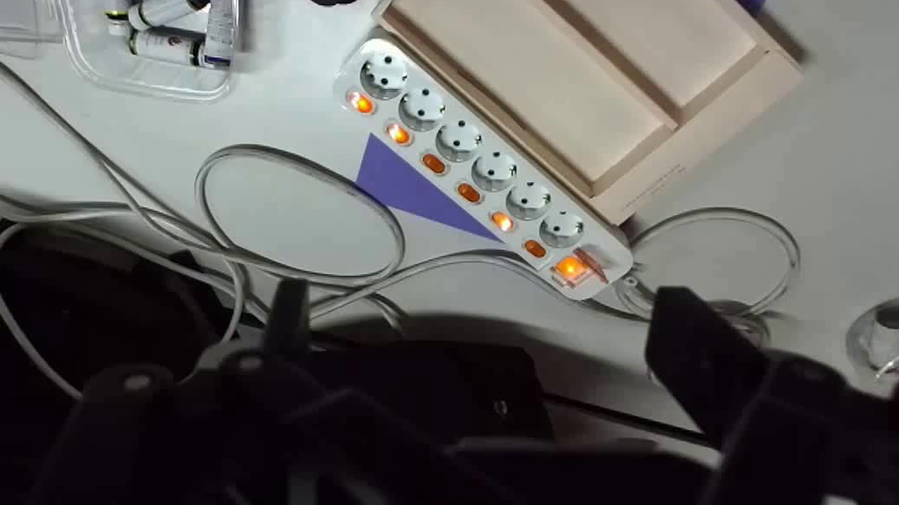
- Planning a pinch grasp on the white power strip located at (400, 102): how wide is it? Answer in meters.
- 0.073 m
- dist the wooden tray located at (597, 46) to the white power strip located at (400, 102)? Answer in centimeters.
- 16.6 cm
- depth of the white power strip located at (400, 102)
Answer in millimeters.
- 541 mm
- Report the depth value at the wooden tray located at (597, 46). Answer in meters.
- 0.520 m
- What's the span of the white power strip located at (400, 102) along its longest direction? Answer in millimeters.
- 312 mm
